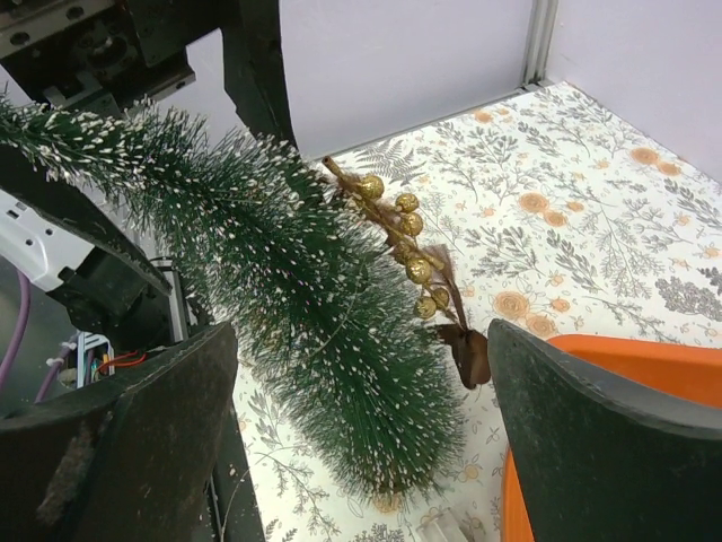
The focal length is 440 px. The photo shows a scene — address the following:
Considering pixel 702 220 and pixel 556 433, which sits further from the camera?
pixel 702 220

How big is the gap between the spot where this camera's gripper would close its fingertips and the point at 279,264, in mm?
57

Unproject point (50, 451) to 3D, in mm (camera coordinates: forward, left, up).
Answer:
(62, 45, -25)

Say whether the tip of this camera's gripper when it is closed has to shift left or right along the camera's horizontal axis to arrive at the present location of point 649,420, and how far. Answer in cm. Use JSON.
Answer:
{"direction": "right", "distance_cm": 4.5}

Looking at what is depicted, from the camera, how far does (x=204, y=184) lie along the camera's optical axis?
0.17 m

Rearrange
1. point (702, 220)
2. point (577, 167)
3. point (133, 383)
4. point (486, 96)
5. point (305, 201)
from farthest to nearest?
point (486, 96) > point (577, 167) > point (702, 220) > point (305, 201) > point (133, 383)

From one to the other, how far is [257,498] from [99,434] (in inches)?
15.53

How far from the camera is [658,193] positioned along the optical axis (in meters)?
0.61

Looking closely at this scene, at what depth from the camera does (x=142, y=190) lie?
0.16 metres

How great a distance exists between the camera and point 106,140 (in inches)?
5.98

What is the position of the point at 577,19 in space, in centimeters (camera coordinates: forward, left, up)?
(73.0, -35.4, 42.8)

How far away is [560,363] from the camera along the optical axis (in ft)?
0.33

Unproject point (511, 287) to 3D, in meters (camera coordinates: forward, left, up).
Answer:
(0.537, -0.178, -0.014)

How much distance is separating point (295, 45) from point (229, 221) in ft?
1.96

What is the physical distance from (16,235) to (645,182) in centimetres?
75.5

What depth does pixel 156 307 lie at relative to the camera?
1.689 ft

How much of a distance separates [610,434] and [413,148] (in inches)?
27.45

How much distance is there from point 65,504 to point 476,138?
74.9 cm

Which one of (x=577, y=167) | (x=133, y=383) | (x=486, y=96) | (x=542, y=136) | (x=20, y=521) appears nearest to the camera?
(x=20, y=521)

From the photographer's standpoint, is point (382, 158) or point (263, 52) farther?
point (382, 158)

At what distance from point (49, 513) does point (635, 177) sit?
0.74 meters

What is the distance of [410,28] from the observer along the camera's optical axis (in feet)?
2.35

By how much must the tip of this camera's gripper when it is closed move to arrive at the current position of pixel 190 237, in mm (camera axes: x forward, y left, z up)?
(25, 68, 34)

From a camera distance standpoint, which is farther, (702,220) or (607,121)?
(607,121)

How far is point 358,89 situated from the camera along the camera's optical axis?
2.491 feet

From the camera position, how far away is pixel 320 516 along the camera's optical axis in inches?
15.81

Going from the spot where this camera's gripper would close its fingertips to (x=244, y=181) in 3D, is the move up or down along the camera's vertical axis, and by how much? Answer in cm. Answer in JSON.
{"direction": "up", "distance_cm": 5.7}
